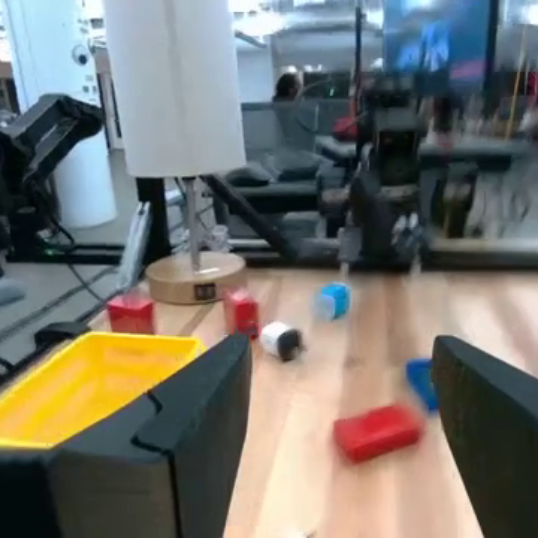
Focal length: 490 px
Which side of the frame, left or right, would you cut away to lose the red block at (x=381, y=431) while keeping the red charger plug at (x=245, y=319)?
right
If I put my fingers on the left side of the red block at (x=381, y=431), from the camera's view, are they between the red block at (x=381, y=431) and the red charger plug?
yes
